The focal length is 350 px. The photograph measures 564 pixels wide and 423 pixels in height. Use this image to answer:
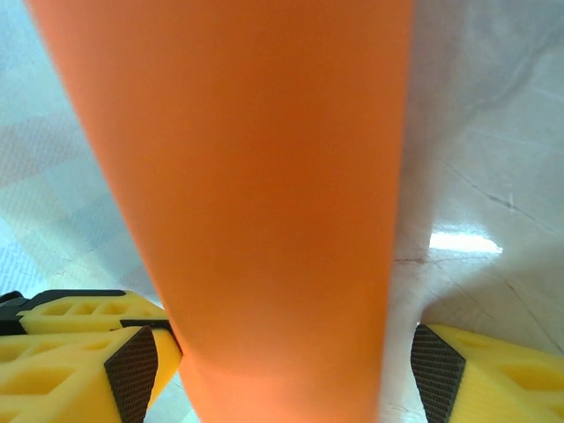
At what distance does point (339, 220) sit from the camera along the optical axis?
0.083 m

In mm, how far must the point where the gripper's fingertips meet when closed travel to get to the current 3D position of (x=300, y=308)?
11

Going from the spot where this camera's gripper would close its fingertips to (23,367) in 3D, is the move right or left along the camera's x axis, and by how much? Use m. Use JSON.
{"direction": "left", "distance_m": 0.052}

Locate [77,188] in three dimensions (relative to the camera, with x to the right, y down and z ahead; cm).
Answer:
(-10.0, -1.2, 17.3)

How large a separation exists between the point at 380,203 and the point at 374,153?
0.040 feet

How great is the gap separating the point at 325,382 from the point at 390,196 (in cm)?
7.1

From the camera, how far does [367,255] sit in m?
0.087

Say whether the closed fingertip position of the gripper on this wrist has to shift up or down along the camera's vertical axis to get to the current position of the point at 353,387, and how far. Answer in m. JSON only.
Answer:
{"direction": "down", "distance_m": 0.023}

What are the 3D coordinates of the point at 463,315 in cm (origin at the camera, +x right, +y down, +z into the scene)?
(4.6, 2.5, 8.4)

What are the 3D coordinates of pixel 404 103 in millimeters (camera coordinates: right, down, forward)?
(25, -22, 68)

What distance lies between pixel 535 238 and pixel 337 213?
3.9 centimetres

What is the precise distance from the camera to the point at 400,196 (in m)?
0.078

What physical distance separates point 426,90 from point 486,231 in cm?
3.2

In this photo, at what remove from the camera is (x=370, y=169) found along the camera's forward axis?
75mm

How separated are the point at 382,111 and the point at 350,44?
1.4cm

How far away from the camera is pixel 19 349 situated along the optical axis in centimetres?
11.7

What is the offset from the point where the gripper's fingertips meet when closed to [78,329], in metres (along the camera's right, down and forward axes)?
(-0.078, 0.010, 0.039)

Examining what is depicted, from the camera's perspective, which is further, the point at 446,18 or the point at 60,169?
the point at 60,169

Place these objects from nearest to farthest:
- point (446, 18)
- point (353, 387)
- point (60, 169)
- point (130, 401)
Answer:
1. point (446, 18)
2. point (130, 401)
3. point (353, 387)
4. point (60, 169)

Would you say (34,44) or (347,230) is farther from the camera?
(34,44)

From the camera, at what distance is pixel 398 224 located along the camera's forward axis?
82 mm

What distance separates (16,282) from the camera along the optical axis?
0.392 metres

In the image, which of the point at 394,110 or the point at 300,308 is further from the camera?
the point at 300,308

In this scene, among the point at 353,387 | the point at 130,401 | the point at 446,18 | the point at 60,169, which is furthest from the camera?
the point at 60,169

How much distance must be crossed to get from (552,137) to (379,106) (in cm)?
3.0

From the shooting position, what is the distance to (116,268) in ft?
0.648

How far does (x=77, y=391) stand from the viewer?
61 millimetres
